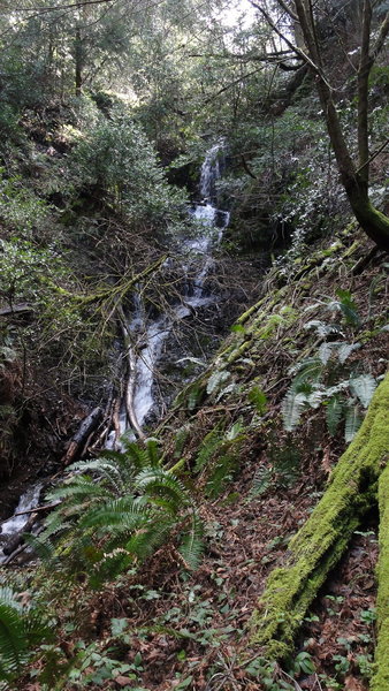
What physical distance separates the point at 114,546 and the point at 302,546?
1.36 meters

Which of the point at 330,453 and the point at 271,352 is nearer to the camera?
the point at 330,453

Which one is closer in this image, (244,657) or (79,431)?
(244,657)

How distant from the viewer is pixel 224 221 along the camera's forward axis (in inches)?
487

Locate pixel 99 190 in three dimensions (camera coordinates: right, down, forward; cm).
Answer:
(-257, -419, 1122)

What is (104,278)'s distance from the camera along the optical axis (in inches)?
309

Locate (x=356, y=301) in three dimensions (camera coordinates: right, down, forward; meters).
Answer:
(1.86, -0.51, 4.76)

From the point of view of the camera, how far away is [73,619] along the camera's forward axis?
270 centimetres

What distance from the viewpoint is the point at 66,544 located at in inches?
154

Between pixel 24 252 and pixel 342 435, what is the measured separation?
17.7ft

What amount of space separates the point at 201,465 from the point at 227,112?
25.3ft

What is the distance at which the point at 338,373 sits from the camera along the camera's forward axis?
11.8 feet

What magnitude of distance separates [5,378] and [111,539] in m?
4.41

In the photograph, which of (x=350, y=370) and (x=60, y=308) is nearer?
(x=350, y=370)

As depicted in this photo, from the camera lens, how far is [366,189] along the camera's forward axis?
416 centimetres

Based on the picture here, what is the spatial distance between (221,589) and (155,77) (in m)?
16.0

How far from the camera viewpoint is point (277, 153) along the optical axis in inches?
354

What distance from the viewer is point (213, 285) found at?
978 cm

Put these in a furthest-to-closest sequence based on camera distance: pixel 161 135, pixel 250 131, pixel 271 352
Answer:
pixel 161 135 → pixel 250 131 → pixel 271 352

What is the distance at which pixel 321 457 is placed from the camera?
10.3ft

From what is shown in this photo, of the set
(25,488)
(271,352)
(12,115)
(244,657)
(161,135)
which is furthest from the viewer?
(161,135)

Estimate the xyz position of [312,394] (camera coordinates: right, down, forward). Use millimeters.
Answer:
(949, 394, 3332)

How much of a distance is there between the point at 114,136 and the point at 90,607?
34.5ft
